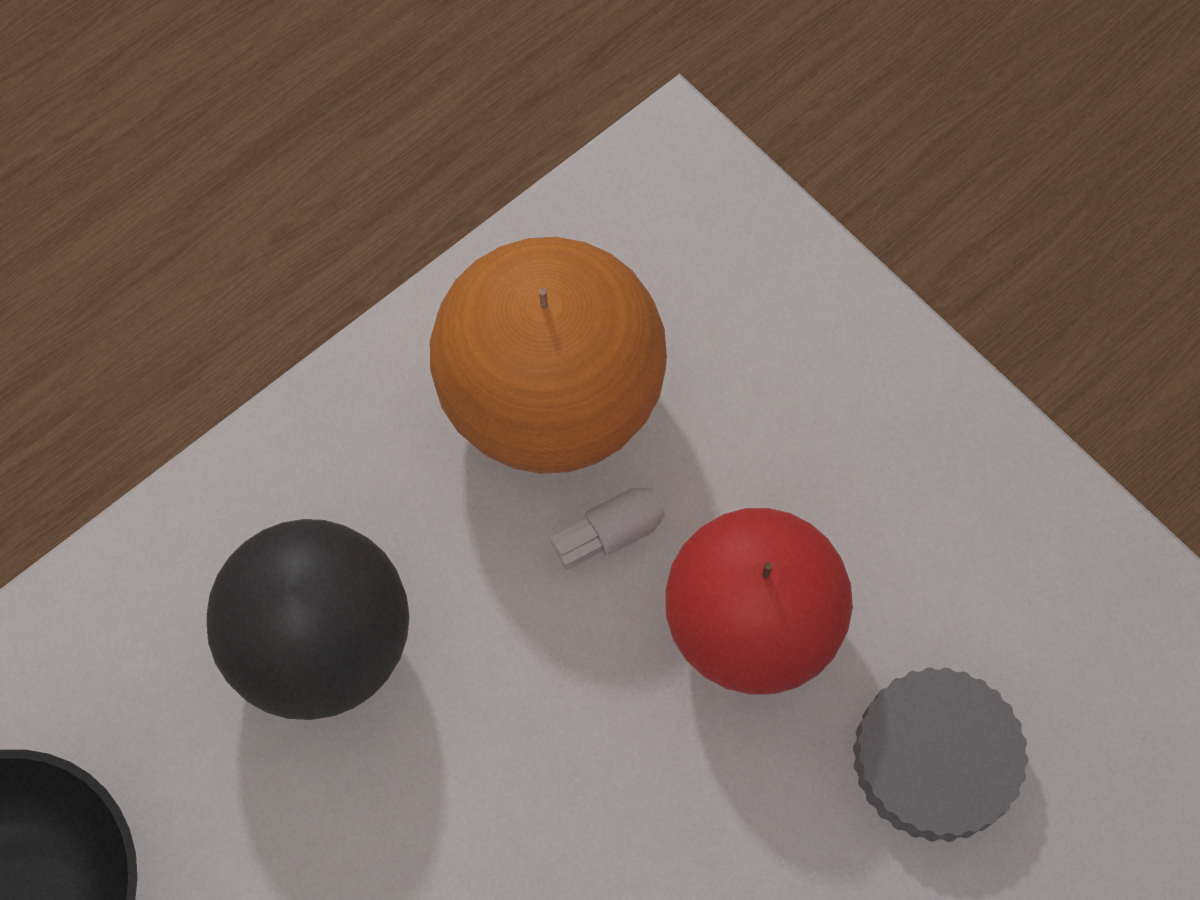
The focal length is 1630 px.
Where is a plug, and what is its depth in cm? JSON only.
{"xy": [609, 527], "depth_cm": 57.5}
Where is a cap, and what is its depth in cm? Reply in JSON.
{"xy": [940, 754], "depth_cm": 54.4}
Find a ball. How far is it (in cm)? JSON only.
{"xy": [307, 619], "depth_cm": 51.1}
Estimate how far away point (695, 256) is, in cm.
63.1
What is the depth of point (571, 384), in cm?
53.5
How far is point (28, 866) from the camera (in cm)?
54.3
